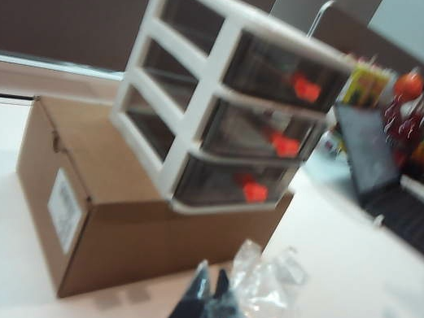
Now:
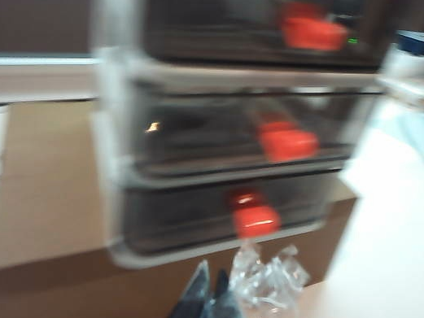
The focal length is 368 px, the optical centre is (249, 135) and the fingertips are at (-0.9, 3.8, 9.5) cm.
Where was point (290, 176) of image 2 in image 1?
[273, 169]
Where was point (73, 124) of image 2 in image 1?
[98, 119]
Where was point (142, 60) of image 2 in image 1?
[225, 88]
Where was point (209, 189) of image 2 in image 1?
[236, 168]
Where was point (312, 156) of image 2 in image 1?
[295, 156]
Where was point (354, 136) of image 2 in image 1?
[306, 150]
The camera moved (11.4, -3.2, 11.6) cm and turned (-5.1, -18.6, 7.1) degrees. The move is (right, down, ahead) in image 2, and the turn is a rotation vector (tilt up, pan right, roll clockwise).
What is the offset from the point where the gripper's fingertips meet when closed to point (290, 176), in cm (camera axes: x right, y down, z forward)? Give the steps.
Same point in image 1: (273, 169)
Lens distortion: small
Without the rotation = (273, 169) rotated by (5.1, 18.6, -7.1) degrees = (402, 126)
Shift in x = 402 - 290 = 112 px
Pixels from centre = 402 - 249 = 153 px
Depth = (focal length * move right - pixels from centre * move ahead) / shift = (368 * 11.4 - 153 * 11.6) / 112 = (4195.2 - 1774.8) / 112 = 2420.4 / 112 = 21.6 cm
Right of the camera = (x - centre x) * depth / focal length = (290 - 249) * 21.6 / 368 = 2.4 cm
Down from the camera = (y - centre y) * depth / focal length = (176 - 135) * 21.6 / 368 = 2.4 cm
Offset = (right, down, depth) - fingertips = (2.4, 2.4, 21.6) - (-0.9, 3.8, 9.5) = (3.3, -1.4, 12.1) cm
If I closed now, would that point be between the fingertips? no
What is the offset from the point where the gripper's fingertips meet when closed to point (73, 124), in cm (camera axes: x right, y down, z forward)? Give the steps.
Same point in image 1: (98, 119)
Lens distortion: small
Without the rotation = (98, 119) rotated by (5.1, 18.6, -7.1) degrees = (222, 99)
Shift in x = 222 - 73 = 149 px
Pixels from centre = 222 - 249 = -27 px
Depth = (focal length * move right - pixels from centre * move ahead) / shift = (368 * 11.4 - (-27) * 11.6) / 149 = (4195.2 - (-313.2)) / 149 = 4508.4 / 149 = 30.3 cm
Right of the camera ≈ -14.3 cm
Down from the camera ≈ -0.8 cm
Offset = (right, down, depth) - fingertips = (-14.3, -0.8, 30.3) - (-0.9, 3.8, 9.5) = (-13.4, -4.6, 20.8) cm
If I closed now, would that point be between the fingertips? no
